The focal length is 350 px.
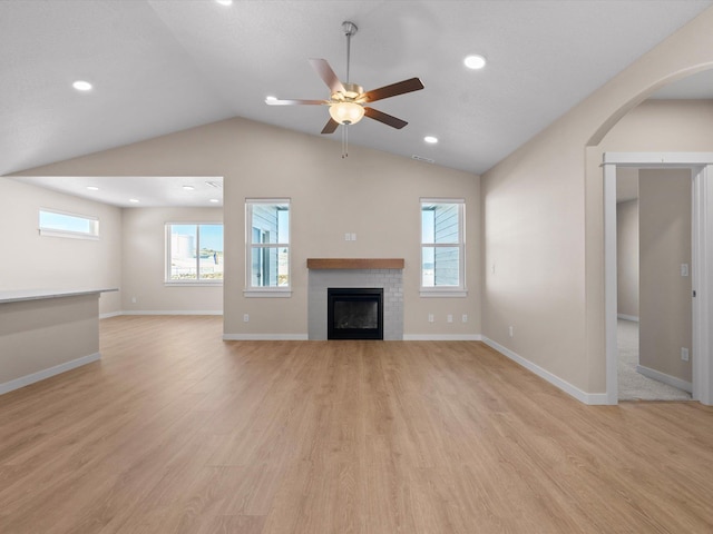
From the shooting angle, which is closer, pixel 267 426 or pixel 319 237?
pixel 267 426

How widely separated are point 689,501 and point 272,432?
7.55ft

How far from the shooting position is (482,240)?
18.1 feet

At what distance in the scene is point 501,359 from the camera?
437 cm

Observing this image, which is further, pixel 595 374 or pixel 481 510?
pixel 595 374

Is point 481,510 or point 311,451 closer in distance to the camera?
point 481,510

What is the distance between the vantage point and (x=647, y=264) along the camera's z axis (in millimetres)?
3676

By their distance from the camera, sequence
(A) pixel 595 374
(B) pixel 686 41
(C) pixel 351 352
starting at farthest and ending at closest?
(C) pixel 351 352 → (A) pixel 595 374 → (B) pixel 686 41

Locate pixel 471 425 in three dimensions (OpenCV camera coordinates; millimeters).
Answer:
(833, 1147, 2525)

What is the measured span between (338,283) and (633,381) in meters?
3.84

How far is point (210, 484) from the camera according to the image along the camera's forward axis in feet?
5.98

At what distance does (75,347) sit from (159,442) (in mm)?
2611

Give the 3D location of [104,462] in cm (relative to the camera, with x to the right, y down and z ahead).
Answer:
(-147, 114, 204)

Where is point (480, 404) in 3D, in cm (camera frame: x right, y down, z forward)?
(104, 115, 293)

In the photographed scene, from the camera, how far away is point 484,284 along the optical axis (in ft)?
17.9

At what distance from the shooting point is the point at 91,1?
2.88 metres

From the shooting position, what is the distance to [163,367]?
4020 millimetres

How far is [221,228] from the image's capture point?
27.9 ft

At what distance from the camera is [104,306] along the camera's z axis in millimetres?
7914

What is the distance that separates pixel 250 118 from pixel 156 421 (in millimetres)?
4521

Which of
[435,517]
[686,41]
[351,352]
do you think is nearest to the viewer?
[435,517]

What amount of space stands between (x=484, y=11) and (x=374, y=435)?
9.65 feet

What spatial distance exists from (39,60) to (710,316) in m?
6.52
